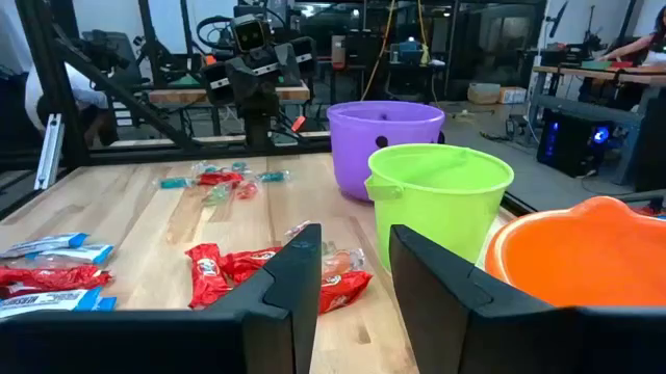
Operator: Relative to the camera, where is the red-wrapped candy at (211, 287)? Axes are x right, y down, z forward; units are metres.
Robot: (-0.116, 0.098, 0.328)
